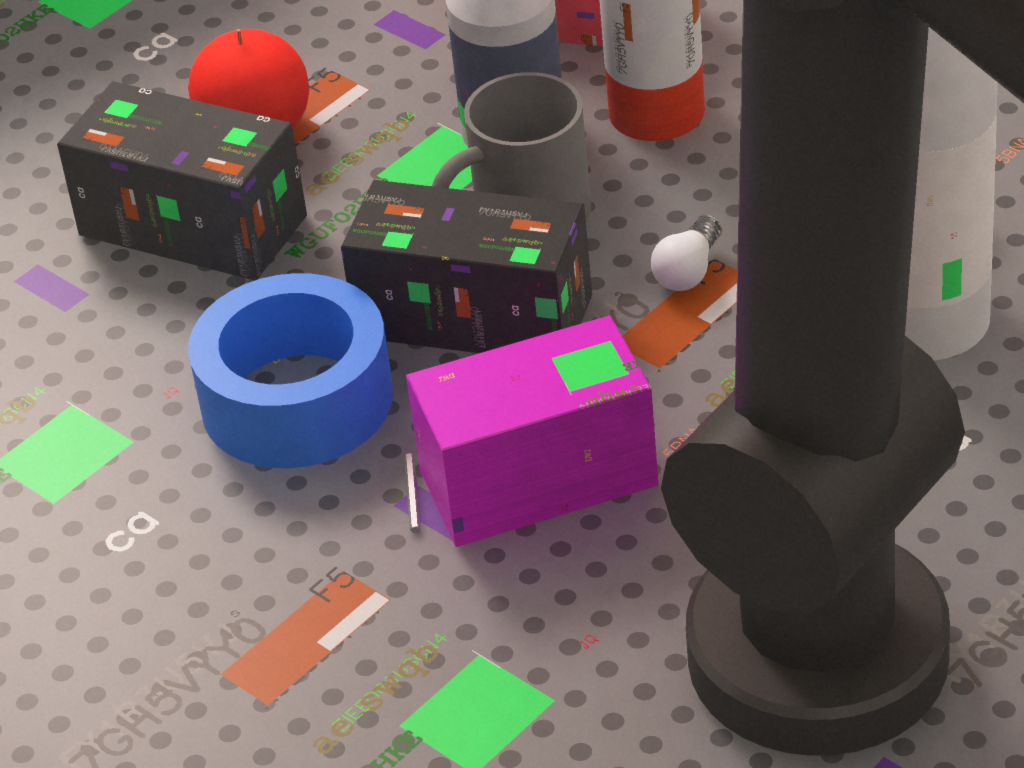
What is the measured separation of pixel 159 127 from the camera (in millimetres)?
1783

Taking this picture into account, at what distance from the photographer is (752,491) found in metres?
1.383

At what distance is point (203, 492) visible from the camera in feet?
5.436

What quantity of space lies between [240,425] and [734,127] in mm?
395

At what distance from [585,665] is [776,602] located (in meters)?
0.151

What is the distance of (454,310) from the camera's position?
5.584 ft

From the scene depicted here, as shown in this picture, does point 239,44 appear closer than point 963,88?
No

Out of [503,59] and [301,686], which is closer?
[301,686]

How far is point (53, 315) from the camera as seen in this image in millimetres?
1778

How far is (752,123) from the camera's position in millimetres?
1263

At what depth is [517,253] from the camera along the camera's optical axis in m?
1.674

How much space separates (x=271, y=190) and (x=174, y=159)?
0.197ft

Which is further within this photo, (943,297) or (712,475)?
(943,297)

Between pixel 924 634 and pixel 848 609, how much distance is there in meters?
0.059

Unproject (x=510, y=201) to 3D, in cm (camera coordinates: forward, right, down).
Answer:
(170.8, -0.1, -10.4)

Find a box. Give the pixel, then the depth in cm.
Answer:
(534, 430), 157.2 cm

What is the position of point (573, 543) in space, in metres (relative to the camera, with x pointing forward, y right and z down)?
(1.604, 0.033, 0.085)

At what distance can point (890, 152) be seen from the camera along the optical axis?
4.120 ft
